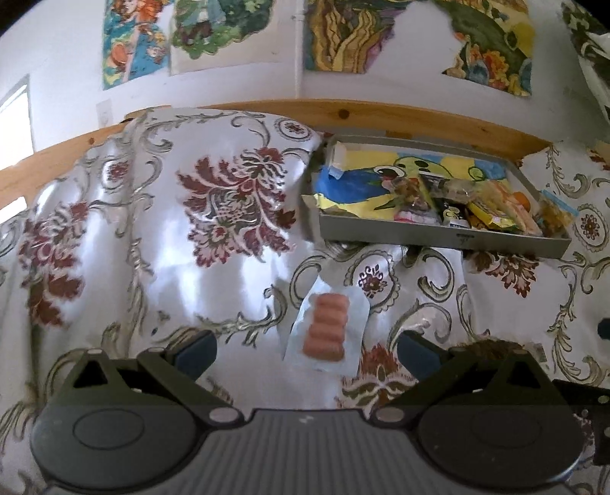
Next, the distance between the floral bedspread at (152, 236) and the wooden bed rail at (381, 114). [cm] approx 44.3cm
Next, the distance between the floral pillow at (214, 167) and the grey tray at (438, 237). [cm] approx 28.7cm
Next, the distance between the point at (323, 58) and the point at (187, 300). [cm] approx 52.8cm
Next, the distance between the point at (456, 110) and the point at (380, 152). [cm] approx 23.3cm
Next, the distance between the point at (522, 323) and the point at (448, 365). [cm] approx 25.9cm
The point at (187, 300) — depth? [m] Around 0.232m.
